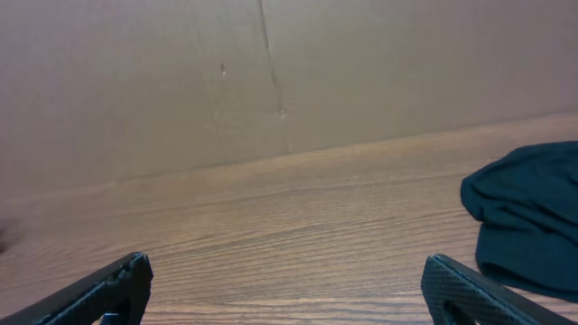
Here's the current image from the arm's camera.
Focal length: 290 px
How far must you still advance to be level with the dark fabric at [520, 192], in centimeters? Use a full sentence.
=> The approach depth from the fingertips to the dark fabric at [520, 192] is about 24.3 centimeters.
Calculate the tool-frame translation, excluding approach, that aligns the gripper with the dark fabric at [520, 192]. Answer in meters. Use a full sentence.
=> It's 0.290 meters to the right and 0.114 meters down in the gripper's frame.
